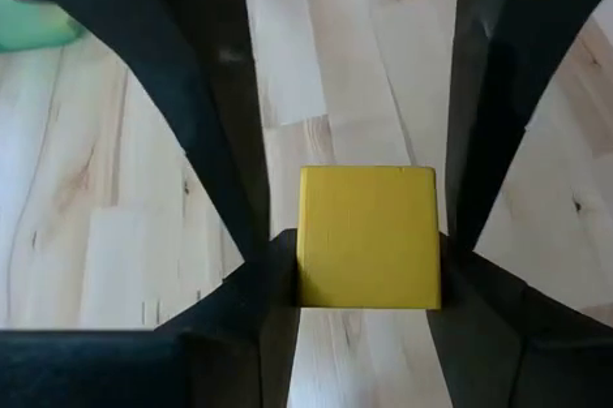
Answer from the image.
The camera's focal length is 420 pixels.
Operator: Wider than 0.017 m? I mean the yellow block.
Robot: Yes
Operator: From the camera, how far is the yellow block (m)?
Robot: ~0.087 m
